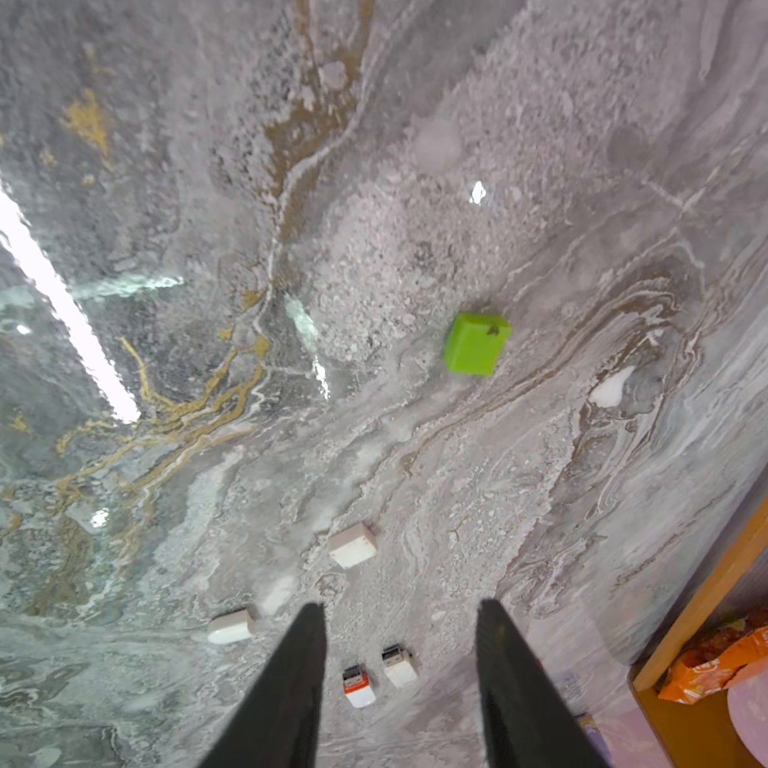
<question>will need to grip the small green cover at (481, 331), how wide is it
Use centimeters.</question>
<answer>It measures about 2 centimeters.</answer>
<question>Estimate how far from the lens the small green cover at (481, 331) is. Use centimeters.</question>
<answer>It's roughly 14 centimeters from the lens.</answer>
